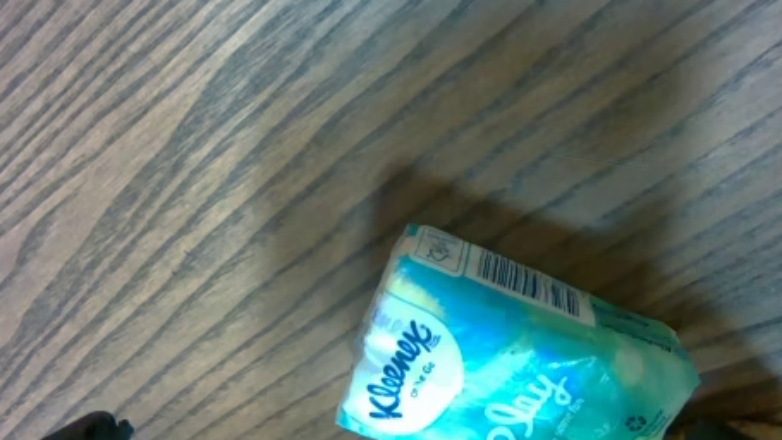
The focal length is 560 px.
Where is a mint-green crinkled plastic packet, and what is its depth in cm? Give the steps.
Position in the image: (519, 382)
Edges: (367, 319), (659, 439)
Span in the image = √((659 − 367)² + (439 − 319)²) = 316 px
Actual span ≈ 7.4 cm
Depth = focal length × actual span / span in the image = 560 × 7.4 / 316 = 13.1 cm
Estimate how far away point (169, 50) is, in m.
0.139
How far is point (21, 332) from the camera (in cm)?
18.3
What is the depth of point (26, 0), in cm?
13.9
